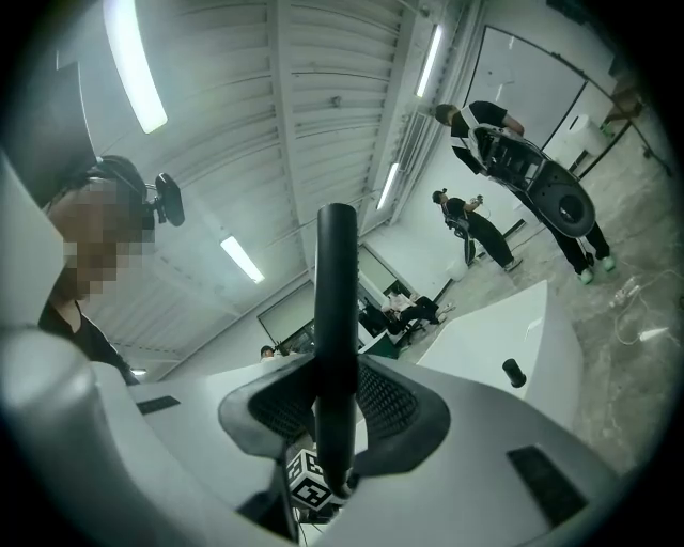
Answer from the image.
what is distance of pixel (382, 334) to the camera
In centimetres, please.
279.4 centimetres
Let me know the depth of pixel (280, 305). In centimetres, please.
340.8 centimetres
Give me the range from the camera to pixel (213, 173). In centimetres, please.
112.0 centimetres
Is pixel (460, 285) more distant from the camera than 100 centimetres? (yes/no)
Yes
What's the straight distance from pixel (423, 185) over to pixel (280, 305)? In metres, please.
4.297 metres
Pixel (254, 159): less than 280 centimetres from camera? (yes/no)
Yes
